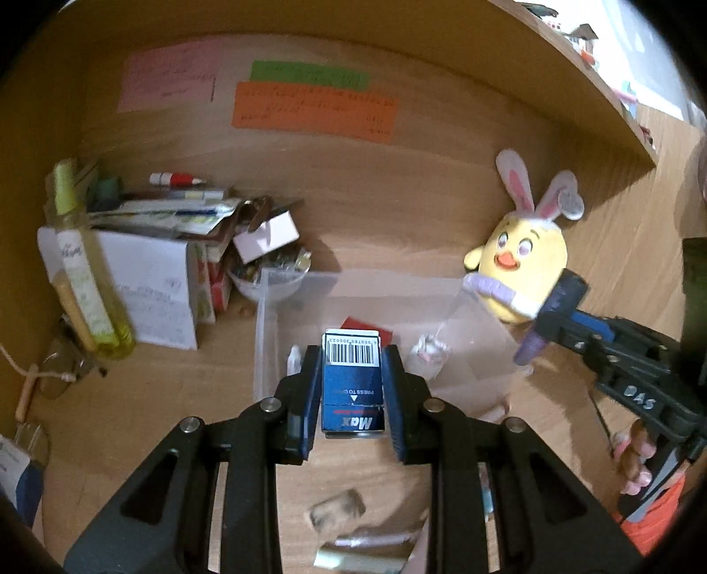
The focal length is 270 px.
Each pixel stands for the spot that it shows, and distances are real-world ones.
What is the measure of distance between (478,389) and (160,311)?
0.316m

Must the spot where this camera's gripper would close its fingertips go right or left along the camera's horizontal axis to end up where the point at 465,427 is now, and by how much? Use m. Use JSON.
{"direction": "right", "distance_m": 0.032}

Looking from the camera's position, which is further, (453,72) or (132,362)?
(453,72)

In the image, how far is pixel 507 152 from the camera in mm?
339

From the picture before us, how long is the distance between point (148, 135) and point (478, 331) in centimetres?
49.7

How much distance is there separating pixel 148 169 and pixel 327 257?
301 mm

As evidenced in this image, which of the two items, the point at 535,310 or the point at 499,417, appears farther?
the point at 535,310

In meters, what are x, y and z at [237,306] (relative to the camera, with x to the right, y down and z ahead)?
(-0.150, 0.026, 0.328)

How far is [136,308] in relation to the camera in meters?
0.223

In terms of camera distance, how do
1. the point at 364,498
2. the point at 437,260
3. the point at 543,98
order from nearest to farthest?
the point at 364,498 → the point at 543,98 → the point at 437,260

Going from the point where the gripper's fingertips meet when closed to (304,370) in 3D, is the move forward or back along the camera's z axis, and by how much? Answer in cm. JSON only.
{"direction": "back", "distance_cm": 3.2}

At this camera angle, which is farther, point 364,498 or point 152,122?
point 152,122

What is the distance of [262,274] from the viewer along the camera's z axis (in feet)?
0.867

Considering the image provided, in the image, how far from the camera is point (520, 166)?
339 mm

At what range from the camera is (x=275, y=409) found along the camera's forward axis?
7.6cm

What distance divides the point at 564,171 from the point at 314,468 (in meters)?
0.543

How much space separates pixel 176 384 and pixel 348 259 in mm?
300

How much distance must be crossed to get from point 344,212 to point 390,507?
1.171 ft

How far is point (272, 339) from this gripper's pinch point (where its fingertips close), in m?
0.153

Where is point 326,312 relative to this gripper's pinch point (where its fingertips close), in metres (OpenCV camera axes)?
(-0.032, -0.004, 0.192)

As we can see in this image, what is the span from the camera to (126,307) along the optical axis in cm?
21.9

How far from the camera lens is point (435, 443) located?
2.58 inches

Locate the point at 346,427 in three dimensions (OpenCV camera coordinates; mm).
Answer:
(-3, 59, 103)

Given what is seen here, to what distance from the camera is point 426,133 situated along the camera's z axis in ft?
1.064

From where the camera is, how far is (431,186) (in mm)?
376

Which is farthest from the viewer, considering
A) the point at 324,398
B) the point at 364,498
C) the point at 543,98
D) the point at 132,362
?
the point at 543,98

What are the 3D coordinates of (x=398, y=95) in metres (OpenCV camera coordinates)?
(0.059, -0.249, 0.286)
